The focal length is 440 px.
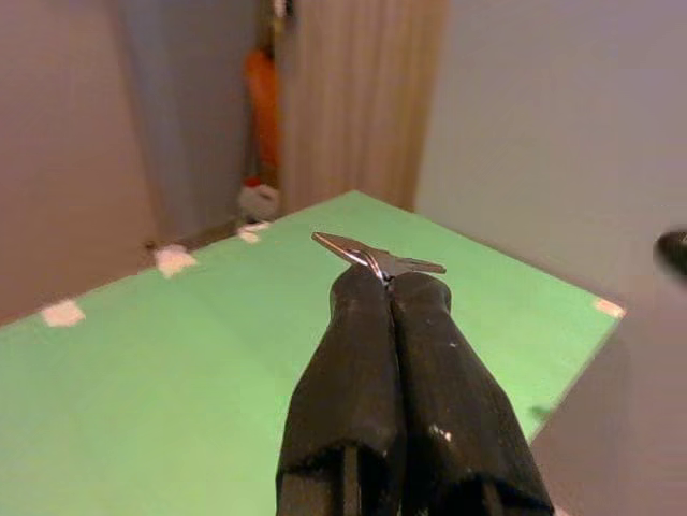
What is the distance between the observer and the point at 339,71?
85.2 cm

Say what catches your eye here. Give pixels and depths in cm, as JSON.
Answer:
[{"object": "small silver key", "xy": [376, 255], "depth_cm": 11.1}]

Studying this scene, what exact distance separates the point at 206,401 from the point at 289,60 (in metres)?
0.771

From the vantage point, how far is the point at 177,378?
0.395 m

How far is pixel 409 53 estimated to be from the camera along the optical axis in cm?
75.2

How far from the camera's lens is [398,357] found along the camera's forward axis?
0.229 ft

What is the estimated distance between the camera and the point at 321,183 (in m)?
1.005

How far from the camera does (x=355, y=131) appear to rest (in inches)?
34.73

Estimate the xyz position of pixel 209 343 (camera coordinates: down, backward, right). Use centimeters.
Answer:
(8.4, -43.0, -13.7)

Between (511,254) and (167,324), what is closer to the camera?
(167,324)

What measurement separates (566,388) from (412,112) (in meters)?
0.550

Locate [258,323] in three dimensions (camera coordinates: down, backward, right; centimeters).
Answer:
(6.7, -45.4, -9.4)

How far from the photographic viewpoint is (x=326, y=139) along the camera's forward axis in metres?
0.939

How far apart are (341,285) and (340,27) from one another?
2.792ft

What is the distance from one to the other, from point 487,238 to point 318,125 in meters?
0.492

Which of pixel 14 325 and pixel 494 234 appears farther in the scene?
pixel 494 234

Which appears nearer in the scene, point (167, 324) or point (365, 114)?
point (167, 324)

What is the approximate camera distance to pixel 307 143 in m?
0.985
